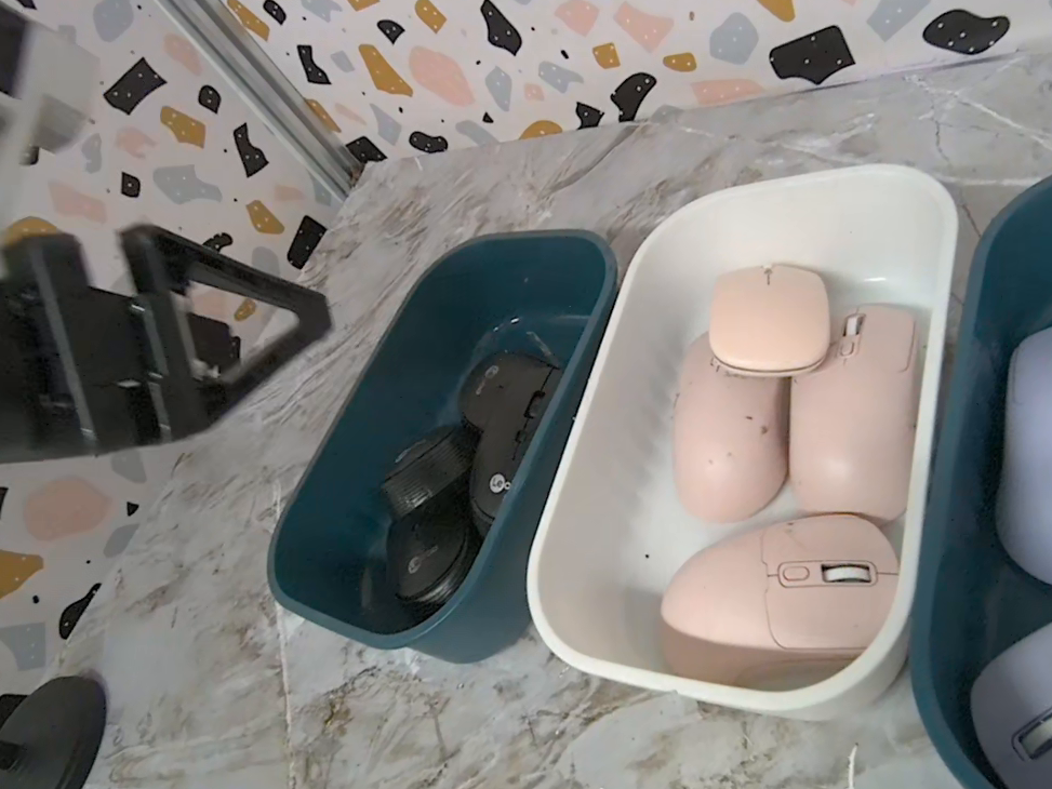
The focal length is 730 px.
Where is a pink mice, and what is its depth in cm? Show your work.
Position in the image: (856, 400)
Edges: (850, 511), (858, 308)
Apparent span = √((858 - 850)² + (511 - 308)²) = 203 px
Real span ≈ 9.3 cm
Depth = focal length · real span / apparent span = 730 · 9.3 / 203 = 33.4 cm
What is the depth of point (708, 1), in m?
0.500
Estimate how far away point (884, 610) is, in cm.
28.2
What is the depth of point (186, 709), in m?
0.481
